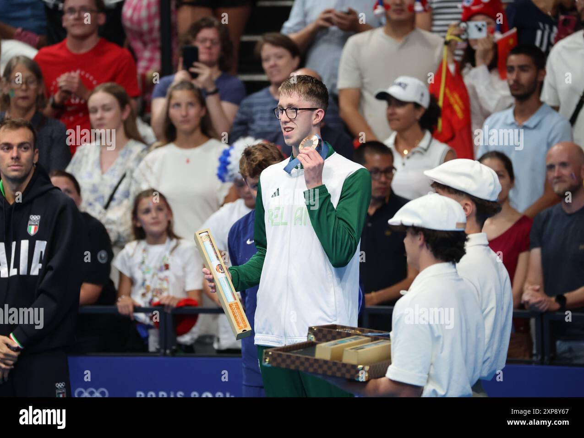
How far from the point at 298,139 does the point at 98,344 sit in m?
5.78

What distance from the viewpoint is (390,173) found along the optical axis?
13.6 m

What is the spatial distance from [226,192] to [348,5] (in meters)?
2.84

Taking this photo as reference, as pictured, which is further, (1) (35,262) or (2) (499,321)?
(1) (35,262)

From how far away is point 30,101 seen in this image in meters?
15.6

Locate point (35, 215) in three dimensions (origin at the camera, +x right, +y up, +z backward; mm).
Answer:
(-1621, 22, -11010)

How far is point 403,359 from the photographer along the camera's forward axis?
253 inches

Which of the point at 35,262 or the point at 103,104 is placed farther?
the point at 103,104

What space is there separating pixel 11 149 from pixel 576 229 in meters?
4.10

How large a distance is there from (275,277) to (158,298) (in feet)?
18.3

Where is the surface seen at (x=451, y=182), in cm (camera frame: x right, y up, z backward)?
(73, 17, -792)

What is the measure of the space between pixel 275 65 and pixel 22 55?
7.79 feet

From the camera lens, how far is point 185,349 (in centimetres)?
1349

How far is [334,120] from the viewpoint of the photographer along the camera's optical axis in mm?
15406

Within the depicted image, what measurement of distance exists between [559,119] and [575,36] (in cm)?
91

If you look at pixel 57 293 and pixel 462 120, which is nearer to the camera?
pixel 57 293

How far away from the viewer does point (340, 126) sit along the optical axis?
15.4 metres

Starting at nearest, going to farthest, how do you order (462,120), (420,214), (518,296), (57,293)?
1. (420,214)
2. (57,293)
3. (518,296)
4. (462,120)

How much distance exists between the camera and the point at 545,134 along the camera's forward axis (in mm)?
14435

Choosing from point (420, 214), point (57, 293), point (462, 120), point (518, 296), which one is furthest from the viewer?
point (462, 120)

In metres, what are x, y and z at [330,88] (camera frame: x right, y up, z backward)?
(0.37, 1.24, -16.59)

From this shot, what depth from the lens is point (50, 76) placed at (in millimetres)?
16675

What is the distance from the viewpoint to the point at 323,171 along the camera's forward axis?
8094 millimetres
